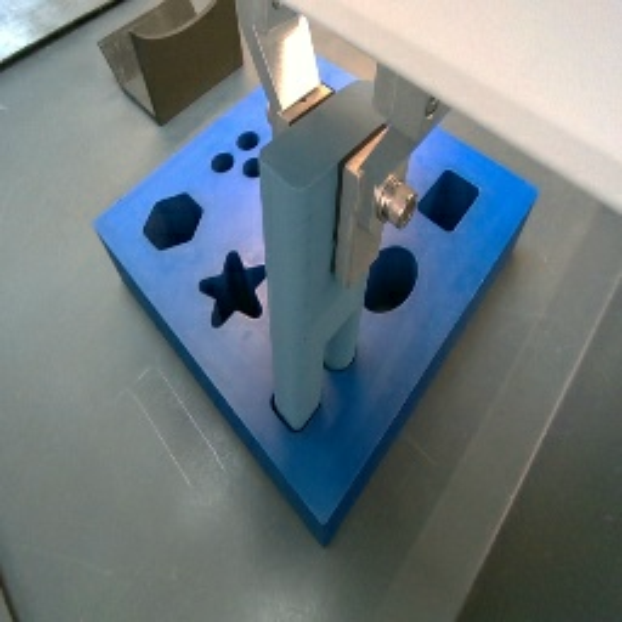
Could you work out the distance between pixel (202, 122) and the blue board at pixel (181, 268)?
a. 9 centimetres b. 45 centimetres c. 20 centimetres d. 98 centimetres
c
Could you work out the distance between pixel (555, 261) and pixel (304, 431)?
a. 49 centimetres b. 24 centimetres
b
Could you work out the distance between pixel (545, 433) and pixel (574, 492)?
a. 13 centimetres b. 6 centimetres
b
